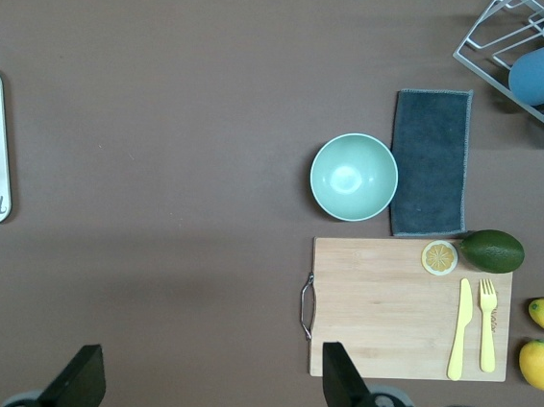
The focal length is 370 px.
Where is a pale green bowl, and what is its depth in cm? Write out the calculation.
Position in the image: (355, 176)
Edges: (310, 177), (397, 177)
Size in pixels = 397 − 310 = 87 px
Real size ≈ 13.1 cm
Depth = focal length × real size ÷ size in pixels = 370 × 13.1 ÷ 87 = 55.7 cm
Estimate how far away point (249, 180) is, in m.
0.616
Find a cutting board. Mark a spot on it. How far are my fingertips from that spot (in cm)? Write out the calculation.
Where the fingertips would meet: at (214, 348), depth ≈ 16.4 cm
Cutting board: at (391, 312), depth ≈ 61.6 cm
Forward = object depth − fingertip depth = 61.6 − 16.4 = 45.2 cm
Right of the fingertips ≈ 26.5 cm
Down from the fingertips ≈ 10.5 cm
Straight-line distance = √(forward² + right² + down²) = √(45.2² + 26.5² + 10.5²) = 53.4 cm
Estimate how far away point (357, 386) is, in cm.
11.5
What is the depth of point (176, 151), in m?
0.615
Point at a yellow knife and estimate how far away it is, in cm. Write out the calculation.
Position in the image: (465, 303)
Edges: (454, 379), (469, 282)
Size in pixels = √((469 − 454)² + (379 − 282)²) = 98 px
Real size ≈ 16.5 cm
Depth = focal length × real size ÷ size in pixels = 370 × 16.5 ÷ 98 = 62.3 cm
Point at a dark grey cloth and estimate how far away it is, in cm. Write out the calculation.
Position in the image: (432, 118)
Edges: (425, 235), (433, 90)
Size in pixels = √((433 − 425)² + (235 − 90)²) = 145 px
Real size ≈ 23.5 cm
Depth = focal length × real size ÷ size in pixels = 370 × 23.5 ÷ 145 = 60.0 cm
